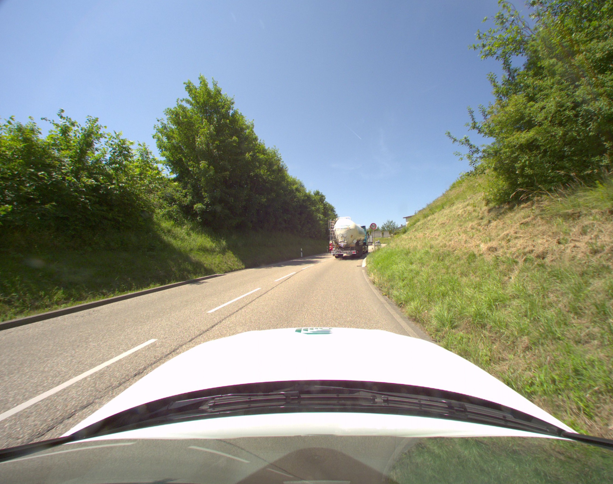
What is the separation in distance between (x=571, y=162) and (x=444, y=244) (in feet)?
10.1

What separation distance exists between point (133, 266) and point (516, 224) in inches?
481

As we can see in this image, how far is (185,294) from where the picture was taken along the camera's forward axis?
7.24 metres

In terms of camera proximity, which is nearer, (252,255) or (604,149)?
(604,149)

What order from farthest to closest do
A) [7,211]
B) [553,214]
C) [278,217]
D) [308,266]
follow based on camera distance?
[278,217] → [308,266] → [7,211] → [553,214]

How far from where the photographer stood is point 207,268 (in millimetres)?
12664

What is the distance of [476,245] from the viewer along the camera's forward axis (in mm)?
5331

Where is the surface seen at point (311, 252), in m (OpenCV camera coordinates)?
(0.07, 1.66, 33.98)

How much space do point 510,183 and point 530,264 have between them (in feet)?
12.7

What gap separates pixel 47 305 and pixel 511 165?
1218 cm

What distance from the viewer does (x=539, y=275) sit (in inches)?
125

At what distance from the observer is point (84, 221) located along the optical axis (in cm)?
873

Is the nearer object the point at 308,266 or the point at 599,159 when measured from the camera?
the point at 599,159

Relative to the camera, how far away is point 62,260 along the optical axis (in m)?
7.19

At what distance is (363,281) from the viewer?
9.05 metres

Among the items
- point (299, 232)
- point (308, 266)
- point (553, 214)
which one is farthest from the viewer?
point (299, 232)

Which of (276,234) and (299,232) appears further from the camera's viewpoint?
(299,232)

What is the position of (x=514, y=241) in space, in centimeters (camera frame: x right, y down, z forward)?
(396, 3, 447)

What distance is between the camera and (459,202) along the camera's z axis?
465 inches

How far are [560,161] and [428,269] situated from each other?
3323 mm

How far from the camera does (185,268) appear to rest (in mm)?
11182

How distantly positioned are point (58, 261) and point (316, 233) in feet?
126

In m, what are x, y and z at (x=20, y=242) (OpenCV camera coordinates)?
(-8.50, 0.07, 6.71)
